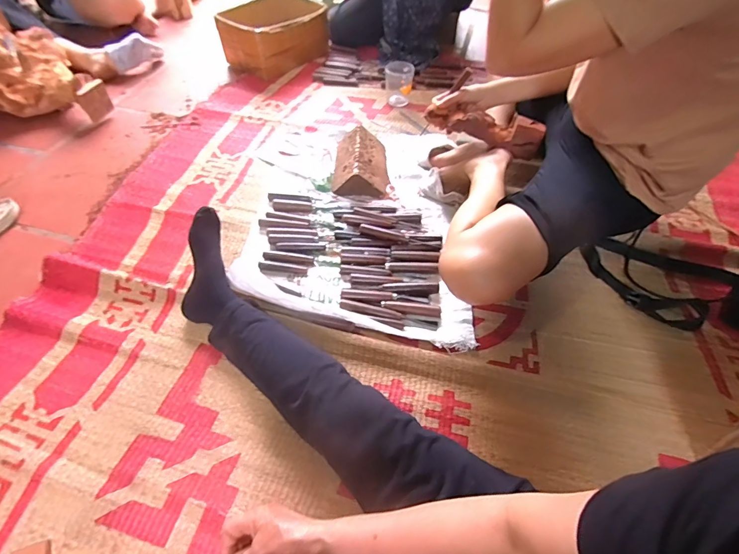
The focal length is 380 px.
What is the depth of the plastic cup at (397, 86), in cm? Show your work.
Edges: (400, 61), (396, 107)
Real size ≈ 14.6 cm
Size in the image = √((400 - 396)² + (107 - 61)²) = 46 px
Depth = focal length · real size / size in the image = 380 · 14.6 / 46 = 120.6 cm
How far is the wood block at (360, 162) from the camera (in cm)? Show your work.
Edges: (360, 125), (360, 196)
Real size ≈ 18.1 cm
Size in the image = 196 - 125 = 71 px
Depth = focal length · real size / size in the image = 380 · 18.1 / 71 = 96.9 cm
